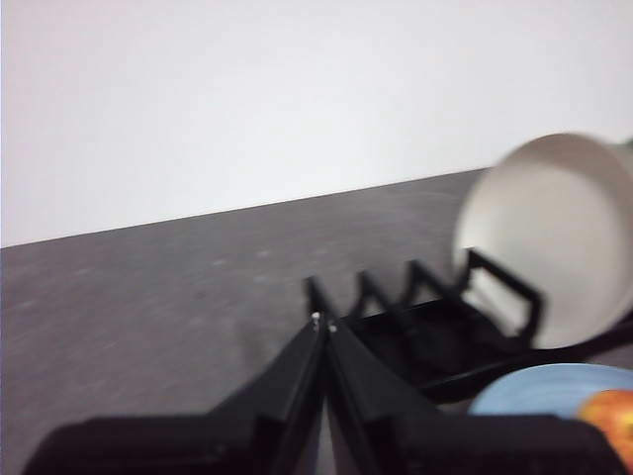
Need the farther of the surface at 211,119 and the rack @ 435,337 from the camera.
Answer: The surface at 211,119
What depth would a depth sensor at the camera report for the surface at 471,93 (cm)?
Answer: 86.3 centimeters
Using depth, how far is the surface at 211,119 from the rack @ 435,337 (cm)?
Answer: 52.1 centimeters
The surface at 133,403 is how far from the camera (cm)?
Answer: 39.7 centimeters
